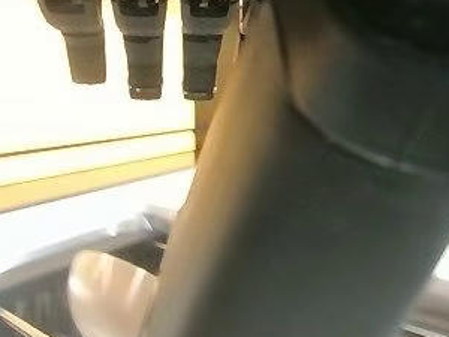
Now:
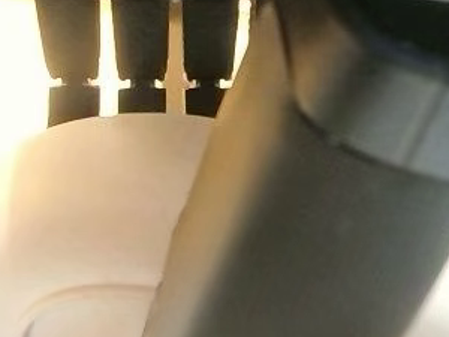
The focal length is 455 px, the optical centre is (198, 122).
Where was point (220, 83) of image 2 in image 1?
hidden
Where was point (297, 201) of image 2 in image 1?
on the gripper
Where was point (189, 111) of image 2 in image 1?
hidden
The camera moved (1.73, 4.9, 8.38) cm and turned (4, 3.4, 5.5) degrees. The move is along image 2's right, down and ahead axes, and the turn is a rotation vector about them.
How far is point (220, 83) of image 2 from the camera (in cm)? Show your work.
Same point in image 1: hidden, so can't triangulate
Depth ~ 13.5 cm
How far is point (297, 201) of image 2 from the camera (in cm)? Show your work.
Same point in image 1: it moves with the camera, so can't triangulate
Depth ~ 5.7 cm
